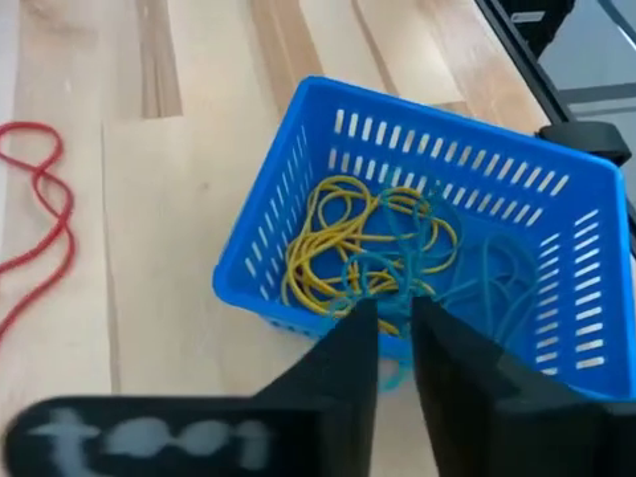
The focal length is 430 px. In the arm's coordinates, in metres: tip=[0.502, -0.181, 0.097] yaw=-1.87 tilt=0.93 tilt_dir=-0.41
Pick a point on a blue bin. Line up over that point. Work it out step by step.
Blue bin: pixel (529, 187)
Going straight down, the gripper lands at: (352, 400)
Error right in the picture: about 0.083 m
Error up in the picture: about 0.096 m
Picture right, in the arm's axes = (cos(yaw), sin(yaw)) = (cos(-1.87), sin(-1.87)) = (-0.295, -0.956)
Picture up, in the arm's axes = (-sin(yaw), cos(yaw)) = (0.956, -0.295)
Move = error right * picture right + error up * picture up = 0.083 * (-0.295, -0.956) + 0.096 * (0.956, -0.295) = (0.067, -0.108) m
Goal = tip + move = (0.502, -0.181) + (0.067, -0.108) = (0.569, -0.289) m
Length of the move = sqrt(0.067^2 + (-0.108)^2) = 0.127 m
Lined up before moving (within 0.02 m)? 0.127 >= 0.02, so no
